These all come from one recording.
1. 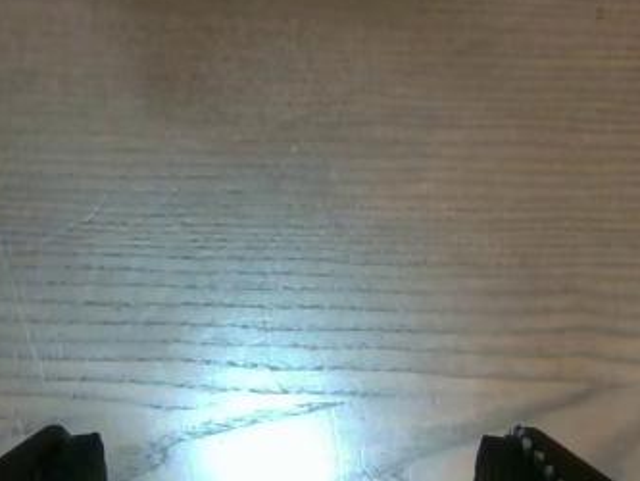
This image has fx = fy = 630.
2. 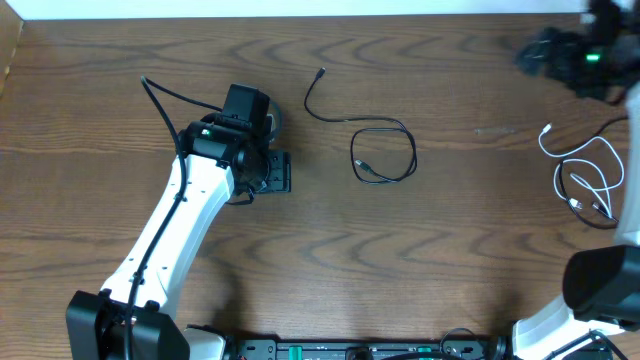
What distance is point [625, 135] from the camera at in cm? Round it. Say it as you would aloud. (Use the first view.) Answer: twenty-three centimetres
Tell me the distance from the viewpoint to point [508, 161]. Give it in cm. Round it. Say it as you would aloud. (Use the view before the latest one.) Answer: twenty-three centimetres
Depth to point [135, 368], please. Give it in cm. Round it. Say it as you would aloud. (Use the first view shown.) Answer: twenty-two centimetres
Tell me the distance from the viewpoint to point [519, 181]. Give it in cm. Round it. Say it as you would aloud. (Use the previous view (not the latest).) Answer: twenty-three centimetres
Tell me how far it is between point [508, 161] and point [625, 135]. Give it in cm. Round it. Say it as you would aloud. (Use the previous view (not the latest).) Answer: five centimetres
